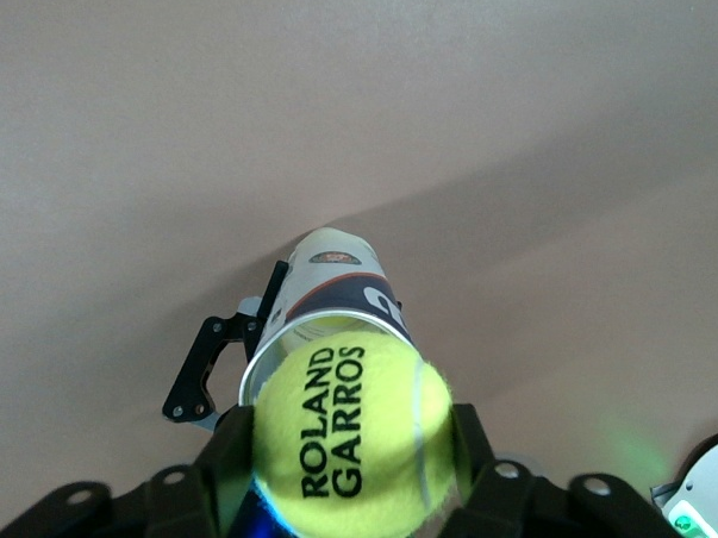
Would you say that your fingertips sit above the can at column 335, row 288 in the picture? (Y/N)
N

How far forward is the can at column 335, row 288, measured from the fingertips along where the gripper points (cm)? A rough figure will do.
5 cm

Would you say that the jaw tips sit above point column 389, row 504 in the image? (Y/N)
Y

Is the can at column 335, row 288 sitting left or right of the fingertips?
left

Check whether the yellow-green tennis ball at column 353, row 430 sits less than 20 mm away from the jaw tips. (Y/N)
N

